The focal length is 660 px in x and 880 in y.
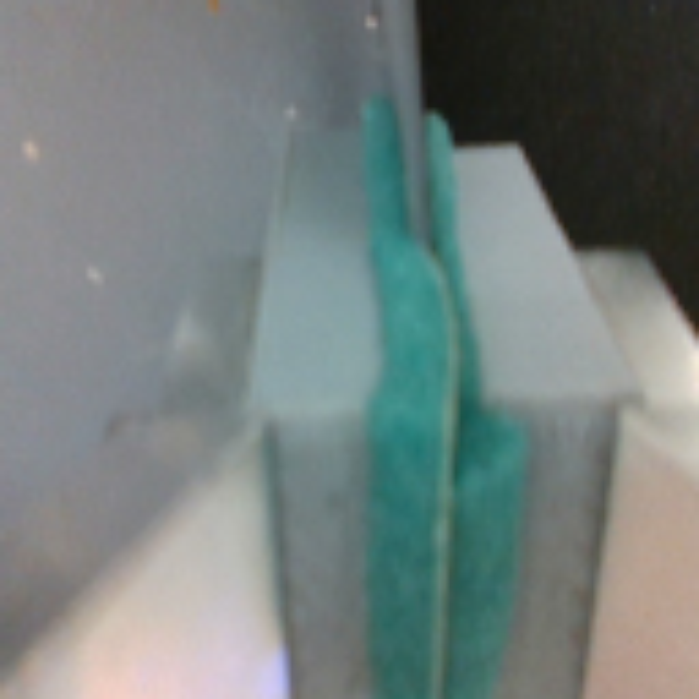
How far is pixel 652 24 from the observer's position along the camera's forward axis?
97mm

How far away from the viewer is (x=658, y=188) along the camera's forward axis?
0.350 feet

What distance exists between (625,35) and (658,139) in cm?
1.4

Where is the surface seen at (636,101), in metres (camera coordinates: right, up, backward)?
(0.044, 0.029, -0.102)

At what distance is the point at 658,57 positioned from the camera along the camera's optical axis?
0.325ft

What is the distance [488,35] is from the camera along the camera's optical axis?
0.100 metres

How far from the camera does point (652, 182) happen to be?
0.106 m

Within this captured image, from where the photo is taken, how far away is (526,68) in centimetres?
10.1

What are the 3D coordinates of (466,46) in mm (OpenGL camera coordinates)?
(18, 35, -101)

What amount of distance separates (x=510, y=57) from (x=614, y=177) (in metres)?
0.023

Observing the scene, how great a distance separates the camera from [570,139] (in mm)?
105

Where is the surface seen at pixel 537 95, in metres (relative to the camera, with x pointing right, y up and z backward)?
(0.029, 0.030, -0.103)

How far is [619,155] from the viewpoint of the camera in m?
0.105

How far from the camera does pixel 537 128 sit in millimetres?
105
